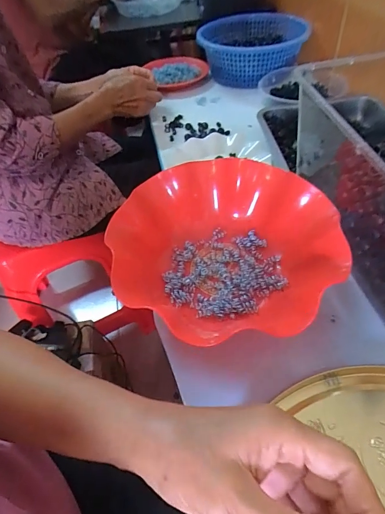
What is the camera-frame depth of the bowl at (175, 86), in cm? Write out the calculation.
Opposite edges: (152, 73), (207, 64)
Physical size across the view ≈ 15.8 cm
Size in the image = sqrt((207 - 152)^2 + (73 - 64)^2) = 56 px
Focal length ≈ 330 px
Depth = focal length * physical size / size in the image = 330 * 15.8 / 56 = 93.1 cm
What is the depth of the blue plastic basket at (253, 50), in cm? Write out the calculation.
Opposite edges: (195, 41), (311, 28)
Physical size across the view ≈ 31.6 cm
Size in the image = sqrt((311 - 195)^2 + (41 - 28)^2) = 117 px
Depth = focal length * physical size / size in the image = 330 * 31.6 / 117 = 89.1 cm
